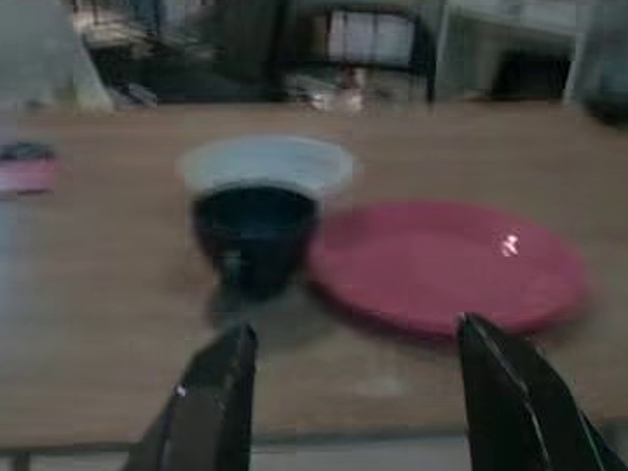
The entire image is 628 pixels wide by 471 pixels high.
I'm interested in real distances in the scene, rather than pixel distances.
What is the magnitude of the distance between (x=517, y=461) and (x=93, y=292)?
459mm

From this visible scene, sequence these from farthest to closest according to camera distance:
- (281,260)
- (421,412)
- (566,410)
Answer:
(281,260), (421,412), (566,410)

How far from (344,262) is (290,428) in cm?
17.7

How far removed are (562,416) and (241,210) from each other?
43.7 centimetres

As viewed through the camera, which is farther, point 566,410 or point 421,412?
point 421,412

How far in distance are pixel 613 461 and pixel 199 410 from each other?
1.78 inches

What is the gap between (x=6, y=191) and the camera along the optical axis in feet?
2.17

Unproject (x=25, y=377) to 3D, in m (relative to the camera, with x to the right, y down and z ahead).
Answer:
(-0.171, 0.084, 0.414)

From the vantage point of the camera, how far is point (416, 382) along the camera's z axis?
41.5cm

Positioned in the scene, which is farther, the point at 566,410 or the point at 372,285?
the point at 372,285

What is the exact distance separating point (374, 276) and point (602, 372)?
0.17 metres

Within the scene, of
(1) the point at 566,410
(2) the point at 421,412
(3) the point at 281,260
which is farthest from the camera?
(3) the point at 281,260

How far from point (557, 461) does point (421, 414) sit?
0.33 meters

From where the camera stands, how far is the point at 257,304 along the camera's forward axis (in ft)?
1.61

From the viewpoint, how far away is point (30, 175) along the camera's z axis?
696 millimetres

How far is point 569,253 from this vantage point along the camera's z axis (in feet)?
1.75

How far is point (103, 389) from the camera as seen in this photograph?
405 millimetres

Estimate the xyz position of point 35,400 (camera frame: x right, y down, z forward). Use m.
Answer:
(-0.157, 0.093, 0.395)

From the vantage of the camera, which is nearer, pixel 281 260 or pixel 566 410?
pixel 566 410

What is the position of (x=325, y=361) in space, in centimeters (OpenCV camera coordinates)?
(0.6, 7.7, 43.4)

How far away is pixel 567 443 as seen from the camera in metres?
0.08

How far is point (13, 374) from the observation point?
1.365 feet

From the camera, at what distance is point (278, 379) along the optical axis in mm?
417
